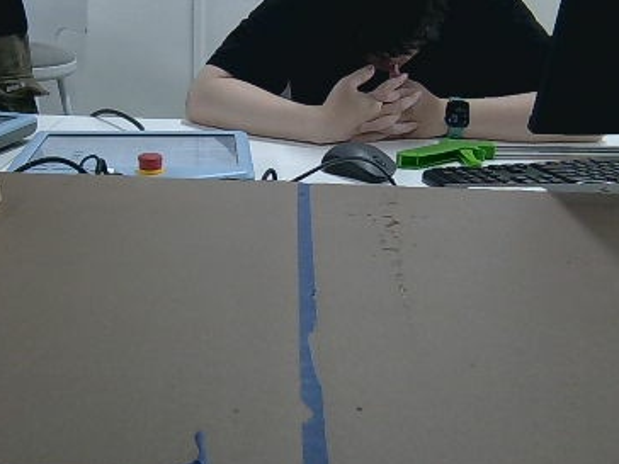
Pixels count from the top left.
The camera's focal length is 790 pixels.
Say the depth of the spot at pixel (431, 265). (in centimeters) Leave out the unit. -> 51.6
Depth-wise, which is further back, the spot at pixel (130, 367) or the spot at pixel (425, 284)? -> spot at pixel (425, 284)
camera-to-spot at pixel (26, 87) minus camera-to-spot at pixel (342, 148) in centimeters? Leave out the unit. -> 57.7
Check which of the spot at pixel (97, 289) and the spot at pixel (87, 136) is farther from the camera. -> spot at pixel (87, 136)
